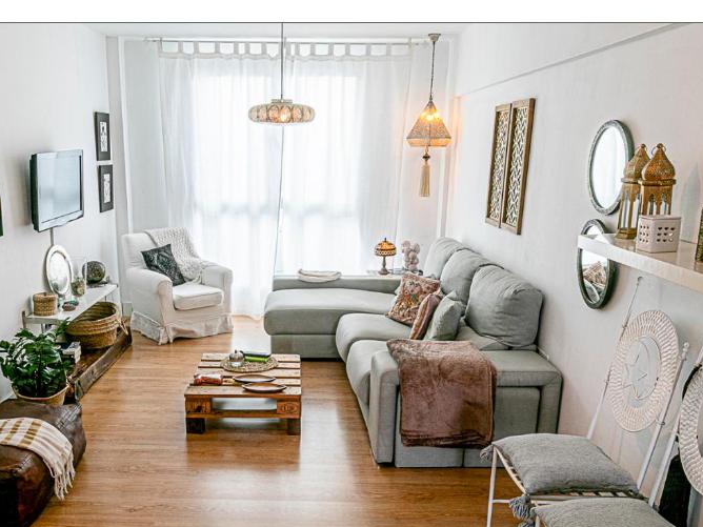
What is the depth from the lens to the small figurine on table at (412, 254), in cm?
585.9
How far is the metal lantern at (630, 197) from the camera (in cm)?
240.4
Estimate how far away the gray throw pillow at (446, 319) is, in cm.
387.3
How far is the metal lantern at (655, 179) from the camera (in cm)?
229.5
